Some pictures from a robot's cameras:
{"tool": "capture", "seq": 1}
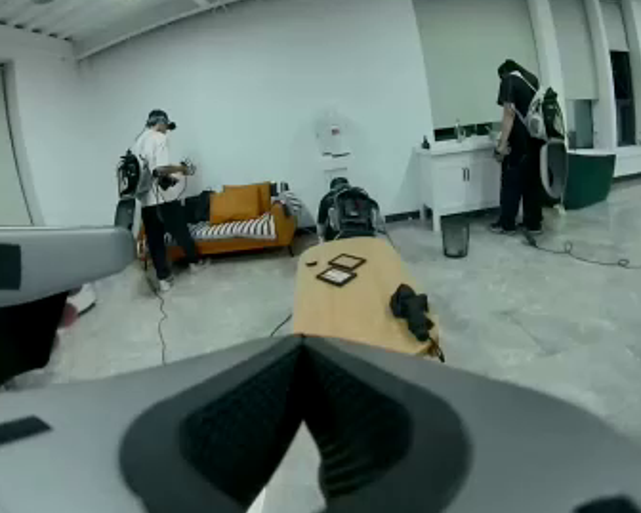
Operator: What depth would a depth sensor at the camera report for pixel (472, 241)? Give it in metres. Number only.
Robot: 2.28
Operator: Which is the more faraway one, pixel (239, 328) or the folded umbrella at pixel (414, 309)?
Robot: pixel (239, 328)
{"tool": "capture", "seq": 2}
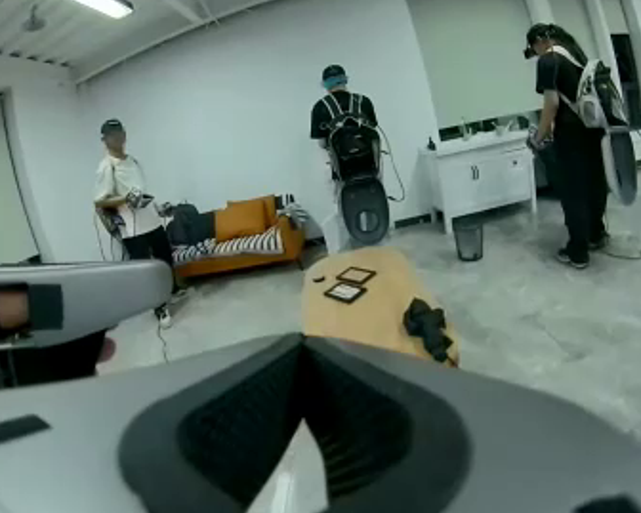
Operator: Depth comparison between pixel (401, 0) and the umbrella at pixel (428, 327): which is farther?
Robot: pixel (401, 0)
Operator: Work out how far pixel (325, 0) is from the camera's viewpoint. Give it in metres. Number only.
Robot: 2.12
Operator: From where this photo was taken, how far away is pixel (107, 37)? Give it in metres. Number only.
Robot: 2.02
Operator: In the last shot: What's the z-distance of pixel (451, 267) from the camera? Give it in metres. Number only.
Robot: 1.98
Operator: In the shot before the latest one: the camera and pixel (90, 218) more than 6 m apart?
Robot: No
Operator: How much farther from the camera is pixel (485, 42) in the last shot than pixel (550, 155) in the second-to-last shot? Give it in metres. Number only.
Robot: 0.50
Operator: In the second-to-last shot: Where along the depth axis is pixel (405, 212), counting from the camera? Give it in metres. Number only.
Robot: 2.99
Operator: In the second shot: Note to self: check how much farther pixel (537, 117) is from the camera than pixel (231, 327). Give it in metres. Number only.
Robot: 0.60
